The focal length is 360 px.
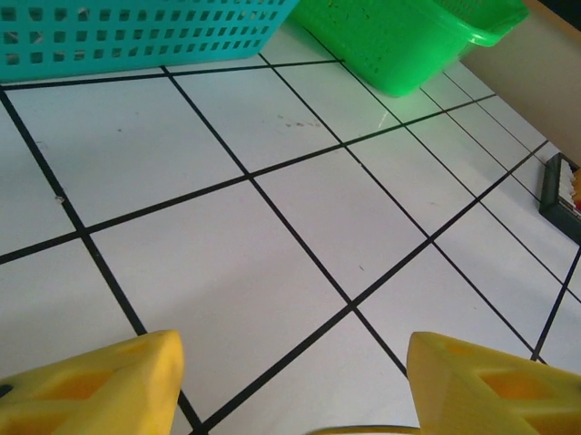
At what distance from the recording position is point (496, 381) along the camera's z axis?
0.071 m

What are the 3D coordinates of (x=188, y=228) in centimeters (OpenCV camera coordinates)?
(-5.2, 0.5, 18.7)

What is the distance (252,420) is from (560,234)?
0.360m

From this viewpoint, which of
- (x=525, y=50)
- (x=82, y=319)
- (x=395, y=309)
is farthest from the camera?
(x=525, y=50)

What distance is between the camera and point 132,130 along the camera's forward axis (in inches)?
8.23

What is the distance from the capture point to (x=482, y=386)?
65 millimetres

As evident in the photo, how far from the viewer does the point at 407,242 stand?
25.2cm

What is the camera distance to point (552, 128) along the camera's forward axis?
55.9cm

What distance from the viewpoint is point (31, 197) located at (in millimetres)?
162

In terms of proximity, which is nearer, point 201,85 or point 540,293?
point 201,85

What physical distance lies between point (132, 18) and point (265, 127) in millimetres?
105

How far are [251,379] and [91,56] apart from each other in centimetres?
19.7

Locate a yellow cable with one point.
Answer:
(359,430)

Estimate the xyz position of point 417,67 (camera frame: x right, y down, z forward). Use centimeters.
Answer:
(12.1, -14.3, 33.6)

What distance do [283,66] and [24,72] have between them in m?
0.202

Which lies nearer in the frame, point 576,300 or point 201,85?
point 201,85

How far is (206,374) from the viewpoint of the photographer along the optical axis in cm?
14.9

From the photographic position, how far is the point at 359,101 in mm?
344
